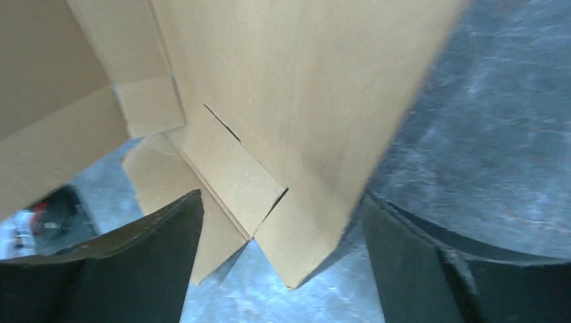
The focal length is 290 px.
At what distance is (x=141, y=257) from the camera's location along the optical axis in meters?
0.086

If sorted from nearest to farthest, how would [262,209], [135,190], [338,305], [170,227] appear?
[170,227], [338,305], [262,209], [135,190]

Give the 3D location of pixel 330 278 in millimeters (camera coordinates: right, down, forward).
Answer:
(34, 85, 212)

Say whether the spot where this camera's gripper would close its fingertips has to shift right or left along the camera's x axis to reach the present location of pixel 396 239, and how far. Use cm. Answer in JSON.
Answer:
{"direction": "right", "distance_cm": 4.1}

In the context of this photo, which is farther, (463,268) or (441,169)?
(441,169)

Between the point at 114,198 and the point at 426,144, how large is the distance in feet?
1.186

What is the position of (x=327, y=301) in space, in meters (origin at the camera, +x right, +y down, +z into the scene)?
(0.031, 0.100, 0.208)

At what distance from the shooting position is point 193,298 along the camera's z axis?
268 mm

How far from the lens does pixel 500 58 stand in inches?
7.57

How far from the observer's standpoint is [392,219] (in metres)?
0.106

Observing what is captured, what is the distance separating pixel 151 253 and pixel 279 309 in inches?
6.40

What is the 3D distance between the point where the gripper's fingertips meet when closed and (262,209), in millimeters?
103

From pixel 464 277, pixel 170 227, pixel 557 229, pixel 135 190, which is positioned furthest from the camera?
pixel 135 190

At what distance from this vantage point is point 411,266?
0.298 ft

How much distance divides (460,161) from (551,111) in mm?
55

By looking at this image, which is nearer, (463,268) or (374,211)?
(463,268)

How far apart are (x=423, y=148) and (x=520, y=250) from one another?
80 mm

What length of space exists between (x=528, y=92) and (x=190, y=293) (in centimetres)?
30.6

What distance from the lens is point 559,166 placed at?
164 millimetres

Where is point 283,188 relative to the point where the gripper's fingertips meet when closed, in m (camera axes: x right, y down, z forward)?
(0.001, 0.005, 0.090)

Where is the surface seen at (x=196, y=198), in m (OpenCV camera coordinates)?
(-0.042, 0.017, 0.139)

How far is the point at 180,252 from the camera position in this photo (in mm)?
117

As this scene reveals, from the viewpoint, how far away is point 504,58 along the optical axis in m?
0.191

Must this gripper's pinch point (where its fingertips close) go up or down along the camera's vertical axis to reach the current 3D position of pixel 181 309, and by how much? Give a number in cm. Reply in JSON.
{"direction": "down", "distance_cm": 4.4}

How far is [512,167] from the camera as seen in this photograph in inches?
6.88

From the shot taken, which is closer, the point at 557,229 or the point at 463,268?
the point at 463,268
